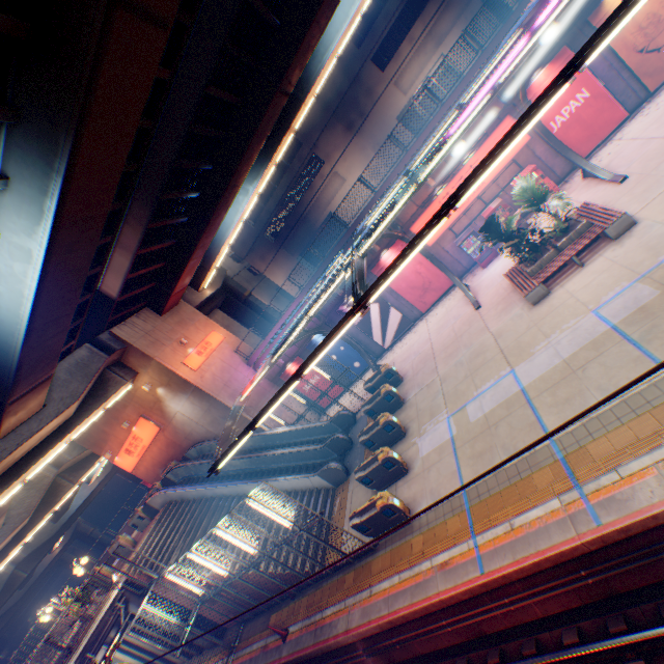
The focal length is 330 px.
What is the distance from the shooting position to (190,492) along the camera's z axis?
19.3 m

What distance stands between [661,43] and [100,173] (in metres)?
22.0

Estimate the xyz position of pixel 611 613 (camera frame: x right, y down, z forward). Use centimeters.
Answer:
(575, 579, 683)

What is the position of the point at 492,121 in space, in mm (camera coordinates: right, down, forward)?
(7721, -10120, 15992)

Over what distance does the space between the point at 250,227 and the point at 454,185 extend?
29685 mm

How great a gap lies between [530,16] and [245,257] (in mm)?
38467

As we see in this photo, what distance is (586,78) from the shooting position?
48.0ft

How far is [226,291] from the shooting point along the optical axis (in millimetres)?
33188

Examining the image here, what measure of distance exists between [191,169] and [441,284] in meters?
15.2

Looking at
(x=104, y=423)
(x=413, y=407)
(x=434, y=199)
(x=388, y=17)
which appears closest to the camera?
(x=413, y=407)

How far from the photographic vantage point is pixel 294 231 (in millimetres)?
40719

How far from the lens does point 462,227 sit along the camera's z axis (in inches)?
725

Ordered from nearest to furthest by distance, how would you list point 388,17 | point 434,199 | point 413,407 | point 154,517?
point 413,407, point 434,199, point 154,517, point 388,17

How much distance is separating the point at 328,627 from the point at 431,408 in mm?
8716

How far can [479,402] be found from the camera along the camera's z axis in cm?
1205

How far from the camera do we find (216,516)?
1775 cm

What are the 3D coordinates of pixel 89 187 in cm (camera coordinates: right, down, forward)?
(-666, -398, 913)

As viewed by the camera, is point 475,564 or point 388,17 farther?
point 388,17

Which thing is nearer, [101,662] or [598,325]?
[598,325]

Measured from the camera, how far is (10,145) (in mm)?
7996

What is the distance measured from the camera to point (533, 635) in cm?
768

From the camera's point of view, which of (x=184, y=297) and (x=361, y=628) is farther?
(x=184, y=297)

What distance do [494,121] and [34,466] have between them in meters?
26.9
